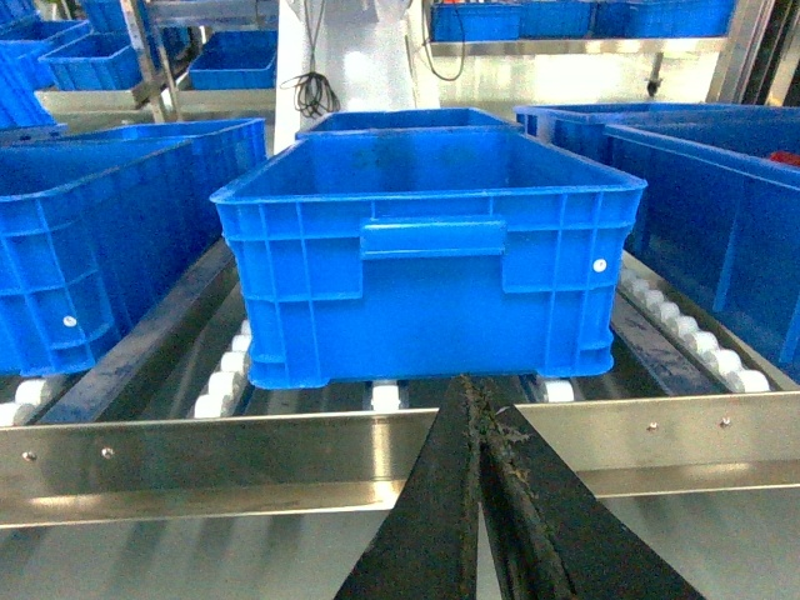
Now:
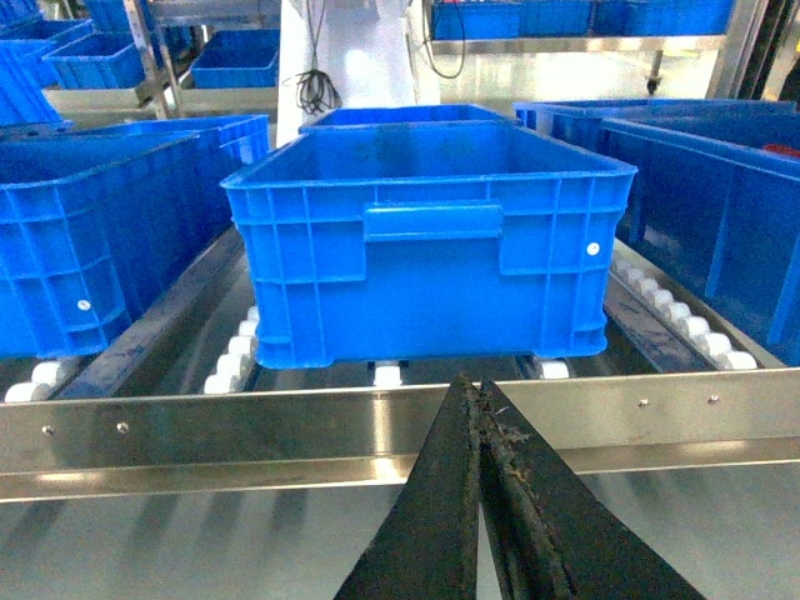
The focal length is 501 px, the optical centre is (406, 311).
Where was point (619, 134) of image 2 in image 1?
[623, 141]
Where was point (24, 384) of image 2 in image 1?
[7, 404]
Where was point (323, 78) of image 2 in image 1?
[321, 80]
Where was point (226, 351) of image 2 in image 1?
[219, 368]
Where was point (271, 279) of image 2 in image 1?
[264, 297]
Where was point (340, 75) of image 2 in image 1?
[339, 78]
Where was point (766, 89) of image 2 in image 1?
[771, 93]
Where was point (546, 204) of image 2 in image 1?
[552, 219]
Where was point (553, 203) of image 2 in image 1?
[558, 218]
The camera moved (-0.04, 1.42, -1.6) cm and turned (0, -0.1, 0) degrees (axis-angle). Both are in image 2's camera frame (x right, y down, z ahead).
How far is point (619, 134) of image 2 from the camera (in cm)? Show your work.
Match in image 1: (623, 141)
Lens distortion: small
With the camera's turn undone = (623, 141) rotated by (0, 0.1, 0) degrees = (624, 141)
Parallax in y = 141 - 134 = 7 px, too small to triangulate
Estimated depth: about 67.4 cm
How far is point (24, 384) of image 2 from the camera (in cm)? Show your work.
Match in image 1: (7, 404)
Lens distortion: small
With the camera's turn undone = (7, 404) rotated by (0, 0.1, 0) degrees = (8, 404)
Parallax in y = 404 - 384 = 20 px
Pixels from centre = 404 - 311 = 93 px
Depth = (focal length * move down - pixels from centre * move ahead) / parallax = (501 * 1.42 - 93 * (-1.6)) / 20 = (711.42 - (-148.8)) / 20 = 860.22 / 20 = 43.0 cm
